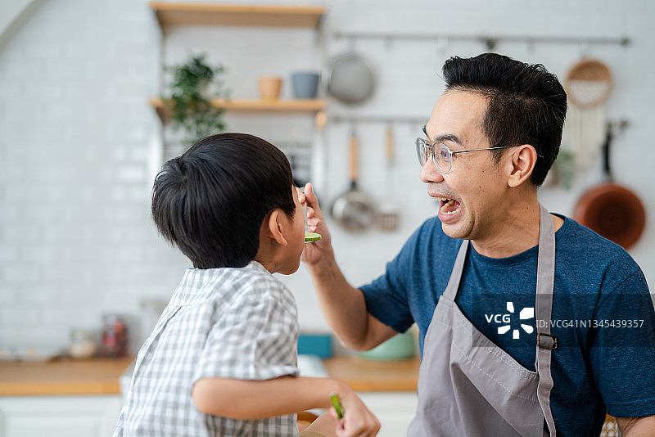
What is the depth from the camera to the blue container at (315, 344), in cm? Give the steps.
Opposite edges: (297, 346), (333, 346)
Physical span across the line of sight ≈ 19.1 cm
Apparent span = 333 − 297 = 36 px
Focal length ≈ 640 px
Distance = focal length × physical span / apparent span = 640 × 19.1 / 36 = 339.6 cm
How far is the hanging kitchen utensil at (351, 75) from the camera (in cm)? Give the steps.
Opposite edges: (350, 51), (350, 106)
Physical span across the line of sight ≈ 29.7 cm
Apparent span = 106 − 51 = 55 px
Distance = focal length × physical span / apparent span = 640 × 29.7 / 55 = 345.6 cm
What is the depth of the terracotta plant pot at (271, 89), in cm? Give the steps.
Opposite edges: (257, 82), (282, 82)
Physical span across the line of sight ≈ 12.7 cm
Apparent span = 282 − 257 = 25 px
Distance = focal length × physical span / apparent span = 640 × 12.7 / 25 = 325.1 cm
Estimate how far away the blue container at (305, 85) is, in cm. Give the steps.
Opposite edges: (290, 81), (319, 81)
Physical span across the line of sight ≈ 15.0 cm
Apparent span = 319 − 290 = 29 px
Distance = focal length × physical span / apparent span = 640 × 15.0 / 29 = 331.0 cm
